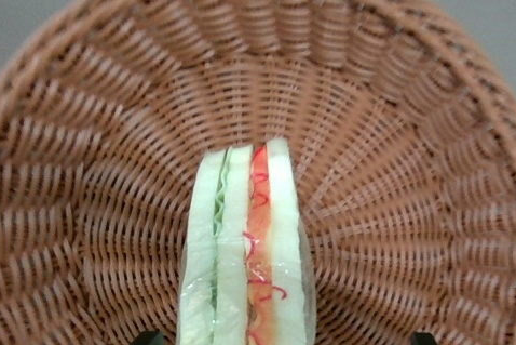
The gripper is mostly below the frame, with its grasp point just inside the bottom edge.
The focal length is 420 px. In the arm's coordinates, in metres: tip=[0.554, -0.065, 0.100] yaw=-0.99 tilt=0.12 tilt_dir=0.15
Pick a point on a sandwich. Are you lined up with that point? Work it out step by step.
Sandwich: at (247, 307)
Spot straight below the gripper: (290, 338)
Error right in the picture ≈ -0.015 m
Error up in the picture ≈ 0.013 m
Picture right, in the arm's axes = (cos(yaw), sin(yaw)) = (cos(-0.99), sin(-0.99)) = (0.549, -0.836)
Picture up, in the arm's axes = (-sin(yaw), cos(yaw)) = (0.836, 0.549)
Move = error right * picture right + error up * picture up = -0.015 * (0.549, -0.836) + 0.013 * (0.836, 0.549) = (0.003, 0.020) m
New position = tip + move = (0.554, -0.065) + (0.003, 0.020) = (0.557, -0.045) m
Length of the move = sqrt(0.003^2 + 0.020^2) = 0.02022 m
Lined up (within 0.02 m)? 0.02022 >= 0.02, so no
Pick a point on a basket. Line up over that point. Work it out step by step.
Basket: at (501, 157)
Spot straight below the gripper: (290, 338)
Error right in the picture ≈ 0.104 m
Error up in the picture ≈ 0.073 m
Picture right, in the arm's axes = (cos(yaw), sin(yaw)) = (cos(-0.99), sin(-0.99)) = (0.549, -0.836)
Picture up, in the arm's axes = (-sin(yaw), cos(yaw)) = (0.836, 0.549)
Move = error right * picture right + error up * picture up = 0.104 * (0.549, -0.836) + 0.073 * (0.836, 0.549) = (0.118, -0.047) m
New position = tip + move = (0.554, -0.065) + (0.118, -0.047) = (0.672, -0.112) m
Length of the move = sqrt(0.118^2 + (-0.047)^2) = 0.127 m
Already lined up (within 0.02 m)? 0.127 >= 0.02, so no
